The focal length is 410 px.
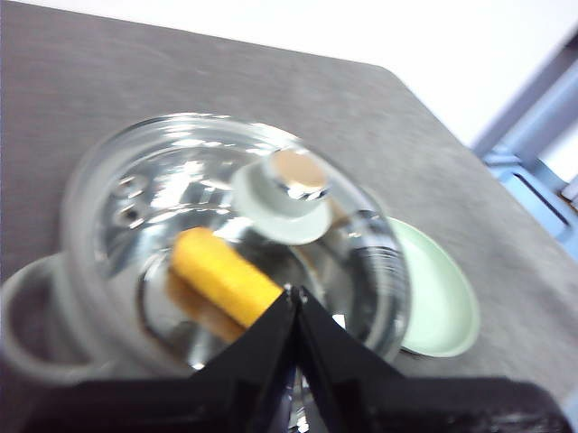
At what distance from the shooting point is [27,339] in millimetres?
309

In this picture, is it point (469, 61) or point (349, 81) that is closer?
point (349, 81)

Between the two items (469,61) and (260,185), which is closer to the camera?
(260,185)

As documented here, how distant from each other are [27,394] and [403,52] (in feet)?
3.63

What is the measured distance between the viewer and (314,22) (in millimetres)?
886

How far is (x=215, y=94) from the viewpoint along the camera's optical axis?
0.65 m

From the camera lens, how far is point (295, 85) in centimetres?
79.3

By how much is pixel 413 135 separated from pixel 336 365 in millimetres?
843

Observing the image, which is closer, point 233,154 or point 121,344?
point 121,344

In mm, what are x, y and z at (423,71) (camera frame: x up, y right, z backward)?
(428, 374, -1211)

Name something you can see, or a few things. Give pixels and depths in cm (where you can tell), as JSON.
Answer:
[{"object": "yellow corn", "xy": [224, 274], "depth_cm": 27.9}, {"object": "lid", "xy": [226, 234]}]

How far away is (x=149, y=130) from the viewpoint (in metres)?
0.31

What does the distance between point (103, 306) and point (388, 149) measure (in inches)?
25.76

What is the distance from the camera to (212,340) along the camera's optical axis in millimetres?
277

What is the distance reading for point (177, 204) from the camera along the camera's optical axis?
0.33 metres

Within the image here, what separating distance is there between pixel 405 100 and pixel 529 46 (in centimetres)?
73.8

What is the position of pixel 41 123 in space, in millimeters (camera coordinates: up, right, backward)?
(105, -283, -459)

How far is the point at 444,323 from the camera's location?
504 millimetres
